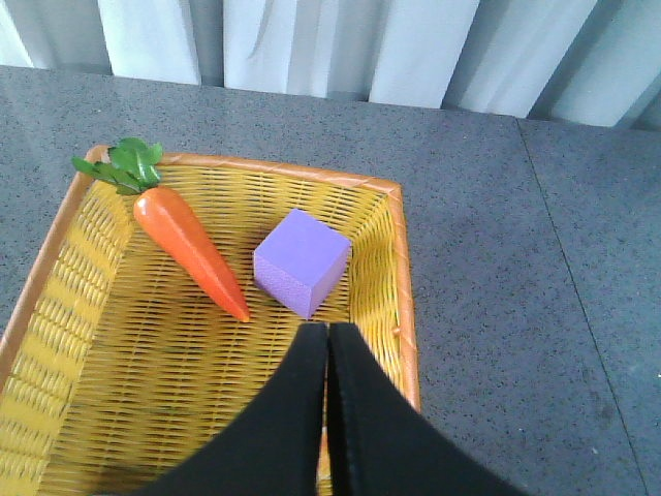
Estimate, in the real 3D scene, the distance from the spot at column 36, row 245 to the yellow basket located at column 399, row 248. (in cm) Leave out the unit.

33.1

Quick one: depth of the spot at column 36, row 245 in cm? Leave out the unit.

47.2

How far back from the lens is the yellow basket located at column 399, row 248 in cm? Leave out the unit.

44.4

Can you estimate how far the spot at column 273, row 426 is from the spot at column 86, row 406 in cm? Leave out the unit.

37.4

Which is the closer of the two, the spot at column 273, row 426 or the spot at column 583, row 222?

spot at column 273, row 426

Compute the depth of the spot at column 86, row 406 in camera coordinates. (in cm) Leave out the unit.

38.8

Check which of the spot at column 652, row 70 and the spot at column 606, row 419 is farther from the camera.

spot at column 652, row 70

Let me know the depth of the spot at column 250, row 259. (in cm) Leave out the unit.

47.7

